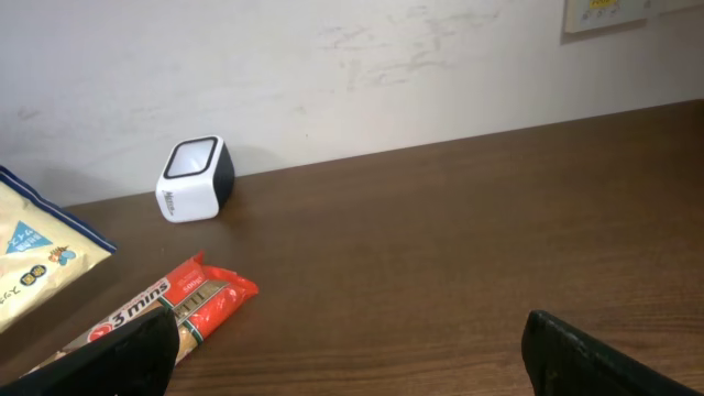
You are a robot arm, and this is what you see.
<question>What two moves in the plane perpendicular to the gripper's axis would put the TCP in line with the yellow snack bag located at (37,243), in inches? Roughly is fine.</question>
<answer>The gripper should go 12 in left and 5 in down.</answer>
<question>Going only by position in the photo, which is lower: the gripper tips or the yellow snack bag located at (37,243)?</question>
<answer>In the photo, the gripper tips appear lower than the yellow snack bag located at (37,243).</answer>
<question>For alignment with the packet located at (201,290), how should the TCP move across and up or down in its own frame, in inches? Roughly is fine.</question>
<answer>The in-plane displacement from the gripper axis to the packet located at (201,290) amounts to 5 in left and 6 in down.</answer>
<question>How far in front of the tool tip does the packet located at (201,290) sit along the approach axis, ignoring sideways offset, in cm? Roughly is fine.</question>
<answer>Something like 19 cm.</answer>
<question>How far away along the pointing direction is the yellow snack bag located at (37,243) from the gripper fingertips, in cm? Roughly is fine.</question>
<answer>22 cm forward.</answer>
